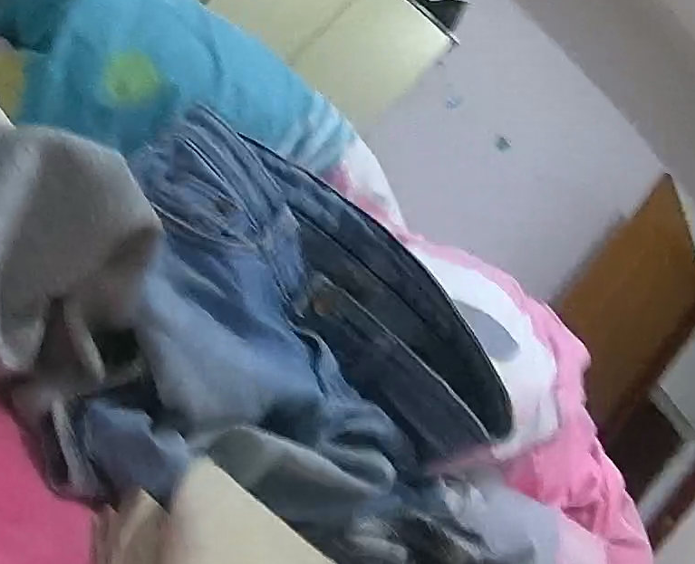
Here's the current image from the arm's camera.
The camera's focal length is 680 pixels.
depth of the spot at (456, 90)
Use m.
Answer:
2.70
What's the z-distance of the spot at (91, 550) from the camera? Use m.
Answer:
0.26
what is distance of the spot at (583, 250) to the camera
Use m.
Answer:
2.79
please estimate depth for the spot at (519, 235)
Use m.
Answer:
2.74
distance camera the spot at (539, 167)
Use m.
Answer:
2.77
